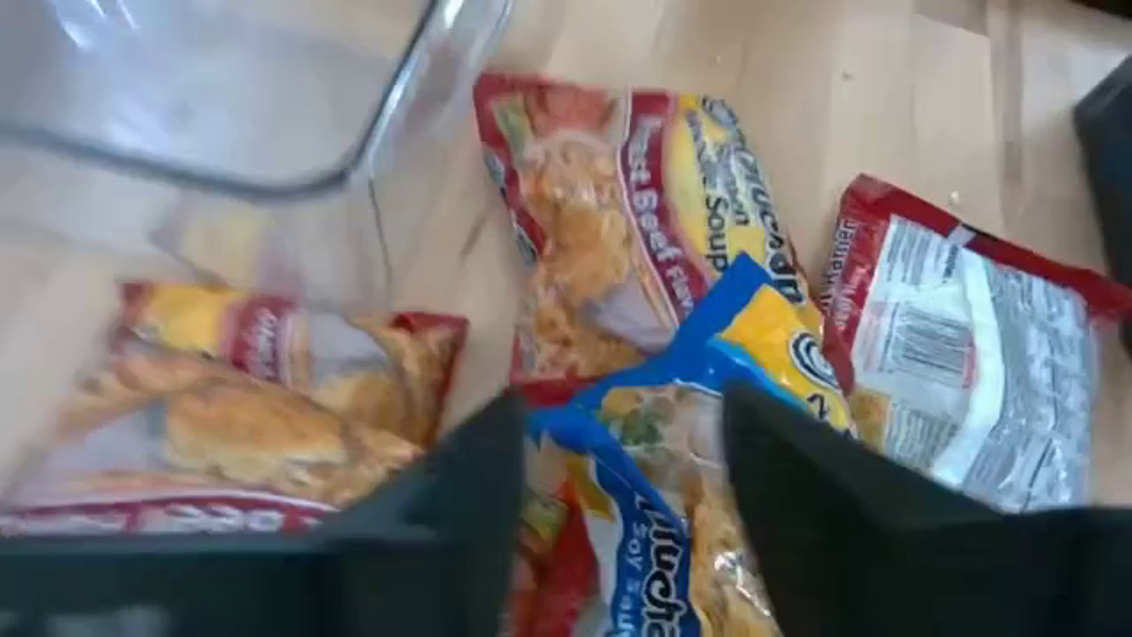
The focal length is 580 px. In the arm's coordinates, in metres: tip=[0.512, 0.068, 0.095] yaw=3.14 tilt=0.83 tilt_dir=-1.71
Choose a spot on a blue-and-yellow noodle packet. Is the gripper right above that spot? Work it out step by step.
Blue-and-yellow noodle packet: pixel (634, 430)
Going straight down, the gripper lands at: (584, 458)
Gap right in the picture: about 0.013 m
Gap up in the picture: about 0.006 m
Picture right, in the arm's axes = (cos(yaw), sin(yaw)) = (cos(3.14), sin(3.14)) = (-1.000, 0.002)
Picture up, in the arm's axes = (-sin(yaw), cos(yaw)) = (-0.002, -1.000)
Move = gap right * picture right + gap up * picture up = 0.013 * (-1.000, 0.002) + 0.006 * (-0.002, -1.000) = (-0.013, -0.006) m
Goal = tip + move = (0.512, 0.068) + (-0.013, -0.006) = (0.499, 0.062) m
Distance to move = sqrt((-0.013)^2 + (-0.006)^2) = 0.014 m
Lined up (within 0.02 m)? 0.014 < 0.02, so yes
